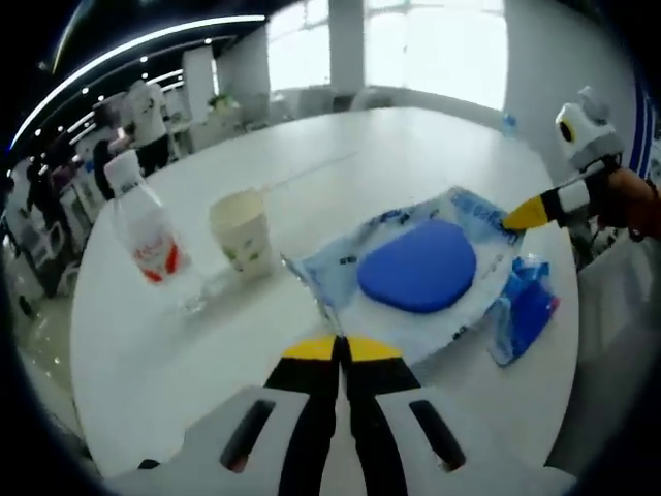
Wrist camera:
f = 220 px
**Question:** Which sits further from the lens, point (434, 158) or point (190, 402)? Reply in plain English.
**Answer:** My answer is point (434, 158).

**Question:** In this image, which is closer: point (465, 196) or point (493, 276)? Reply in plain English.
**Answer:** Point (493, 276) is closest.

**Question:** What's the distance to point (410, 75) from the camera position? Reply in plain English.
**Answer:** 1864 mm or so.

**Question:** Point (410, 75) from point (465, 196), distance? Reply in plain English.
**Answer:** It comes to 2572 mm.

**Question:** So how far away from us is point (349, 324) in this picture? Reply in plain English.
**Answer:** About 125 mm from the camera.

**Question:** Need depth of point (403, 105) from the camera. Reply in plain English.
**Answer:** That's 2141 mm.

